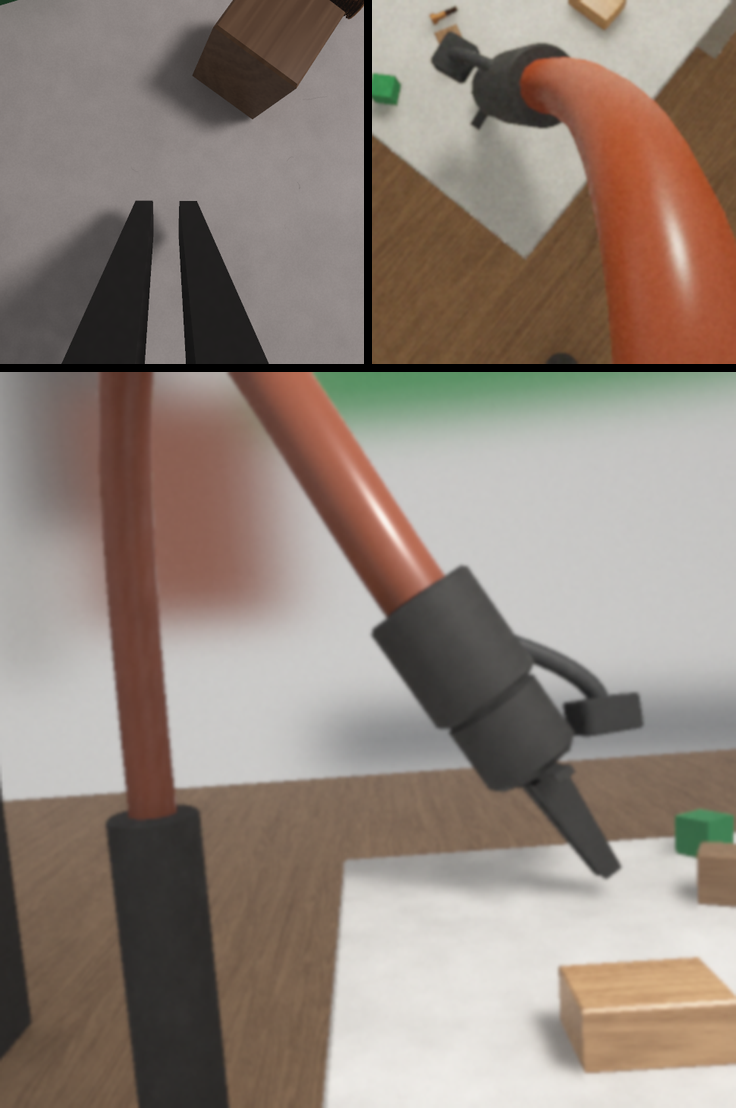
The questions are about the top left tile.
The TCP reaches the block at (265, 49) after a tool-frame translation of 3 centimetres to the right, 5 centimetres up and 1 centimetre forward.
